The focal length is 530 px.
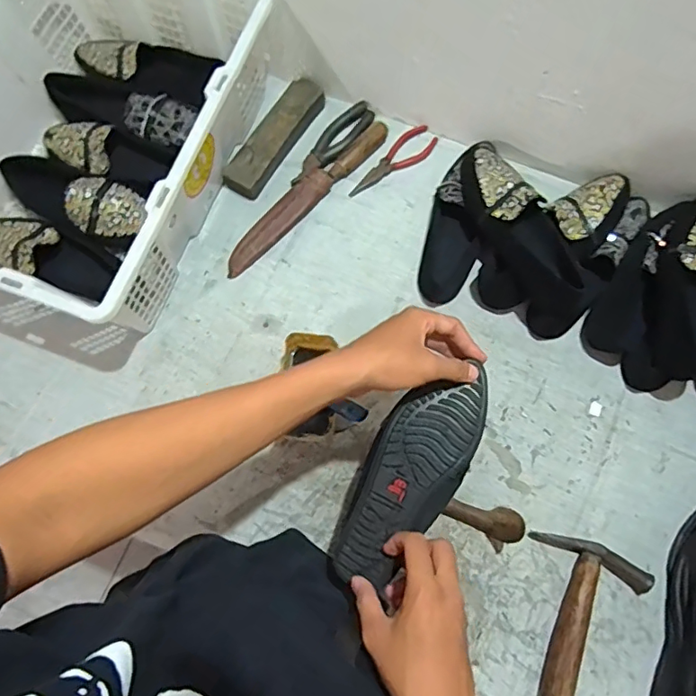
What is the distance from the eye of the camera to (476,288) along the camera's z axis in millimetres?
728

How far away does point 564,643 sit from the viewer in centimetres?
59.5

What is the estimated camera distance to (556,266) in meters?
0.66

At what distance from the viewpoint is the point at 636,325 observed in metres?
0.69

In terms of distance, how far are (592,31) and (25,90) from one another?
75.6cm

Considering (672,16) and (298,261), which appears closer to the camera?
(672,16)

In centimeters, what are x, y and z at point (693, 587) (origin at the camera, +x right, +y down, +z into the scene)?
(38.6, 26.8, 59.7)

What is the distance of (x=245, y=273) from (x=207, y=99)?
222mm

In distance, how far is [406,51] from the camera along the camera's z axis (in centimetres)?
68.4

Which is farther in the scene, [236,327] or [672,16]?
[236,327]

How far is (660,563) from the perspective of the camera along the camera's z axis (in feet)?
2.08

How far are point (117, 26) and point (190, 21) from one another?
0.13 meters

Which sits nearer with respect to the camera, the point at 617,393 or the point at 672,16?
the point at 672,16

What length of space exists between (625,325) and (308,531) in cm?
48.5

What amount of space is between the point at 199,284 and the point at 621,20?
57.6cm

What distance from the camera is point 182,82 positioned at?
2.642 ft

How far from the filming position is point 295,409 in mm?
416

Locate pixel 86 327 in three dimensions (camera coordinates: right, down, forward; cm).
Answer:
(-35.6, -2.8, 72.8)

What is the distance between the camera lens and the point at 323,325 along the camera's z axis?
0.73 metres

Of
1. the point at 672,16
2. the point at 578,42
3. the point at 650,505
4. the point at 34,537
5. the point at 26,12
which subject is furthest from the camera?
the point at 26,12

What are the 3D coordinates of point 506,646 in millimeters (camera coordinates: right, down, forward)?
(183, 346, 617)

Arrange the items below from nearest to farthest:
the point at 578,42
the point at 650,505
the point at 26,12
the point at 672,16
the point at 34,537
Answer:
the point at 34,537, the point at 672,16, the point at 578,42, the point at 650,505, the point at 26,12

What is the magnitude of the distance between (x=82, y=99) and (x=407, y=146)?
0.47 m
